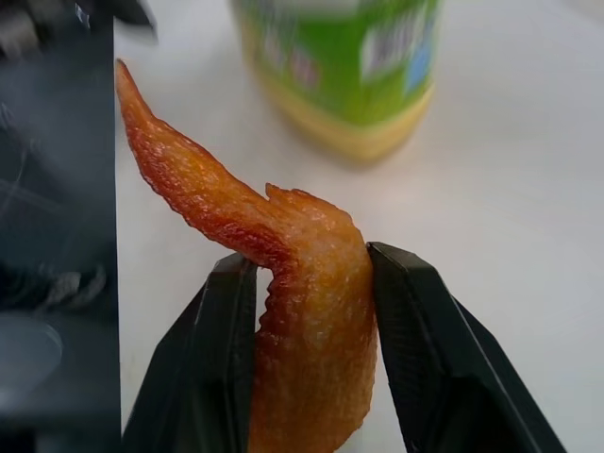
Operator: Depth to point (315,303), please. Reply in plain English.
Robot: Somewhere near 8.1 centimeters.
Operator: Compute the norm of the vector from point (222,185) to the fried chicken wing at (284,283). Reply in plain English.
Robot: approx 2.7 centimeters
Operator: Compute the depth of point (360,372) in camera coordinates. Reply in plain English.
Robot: It's 8.7 centimeters away.
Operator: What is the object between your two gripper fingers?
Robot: It's a browned, cooked chicken wing, or a realistic model of one.
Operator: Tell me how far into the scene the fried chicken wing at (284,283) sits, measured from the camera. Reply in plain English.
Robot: 8.3 centimeters.
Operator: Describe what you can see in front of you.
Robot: Your dark gripper fingers are on either side of a golden-brown chicken wing, above a whitish surface. Behind it is a blurry container with a green label and a yellowish bottom. A dark area with some indistinct items runs along the left side.
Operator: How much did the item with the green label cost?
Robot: Can't tell from the photo.
